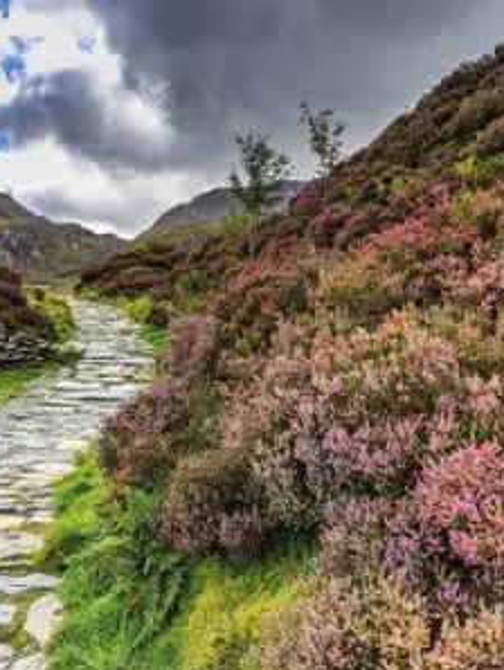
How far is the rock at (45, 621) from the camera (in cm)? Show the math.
Edges: (56, 594), (34, 641)
Actual span: about 38.2 cm
Span in the image = sqrt((56 - 34)^2 + (641 - 594)^2) = 52 px
Focal length: about 540 px
Depth = focal length * actual span / span in the image = 540 * 38.2 / 52 = 396.7 cm
